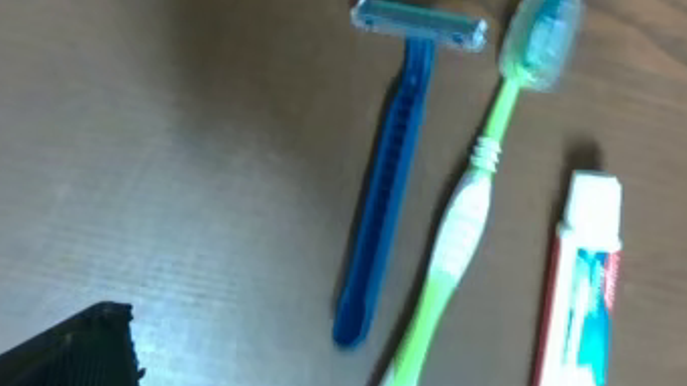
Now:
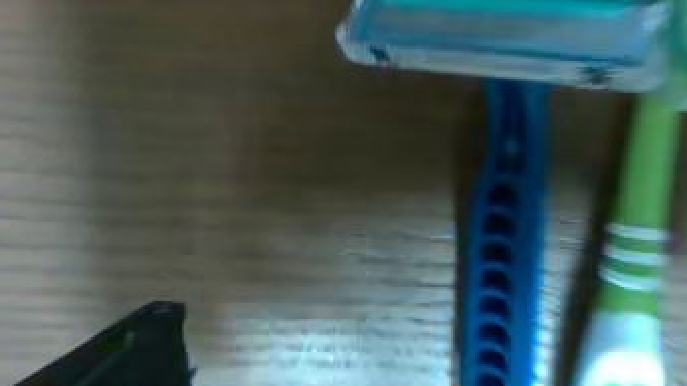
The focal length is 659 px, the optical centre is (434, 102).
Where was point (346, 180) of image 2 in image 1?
[333, 85]
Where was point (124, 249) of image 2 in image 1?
[214, 96]
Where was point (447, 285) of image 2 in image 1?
[368, 148]
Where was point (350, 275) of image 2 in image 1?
[323, 133]
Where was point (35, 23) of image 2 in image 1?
out of view
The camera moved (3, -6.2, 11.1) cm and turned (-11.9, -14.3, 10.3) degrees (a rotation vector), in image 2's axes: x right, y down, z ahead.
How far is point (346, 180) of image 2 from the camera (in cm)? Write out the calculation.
In image 1: (333, 85)
Lens distortion: small
Without the rotation = (333, 85) rotated by (11.9, 14.3, -10.3) degrees = (484, -50)
Parallax in y = -50 - 180 = -230 px
Pixels from centre = -50 - 102 = -152 px
Depth = (focal length * move down - pixels from centre * move ahead) / parallax = (659 * (-6.2) - (-152) * 11.1) / (-230) = (-4085.8 - (-1687.2)) / (-230) = -2398.6 / (-230) = 10.4 cm
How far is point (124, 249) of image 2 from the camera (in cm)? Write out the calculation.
In image 1: (214, 96)
Lens distortion: small
Without the rotation = (214, 96) rotated by (11.9, 14.3, -10.3) degrees = (374, -15)
Parallax in y = -15 - 249 = -264 px
Pixels from centre = -15 - 102 = -117 px
Depth = (focal length * move down - pixels from centre * move ahead) / parallax = (659 * (-6.2) - (-117) * 11.1) / (-264) = (-4085.8 - (-1298.7)) / (-264) = -2787.1 / (-264) = 10.6 cm
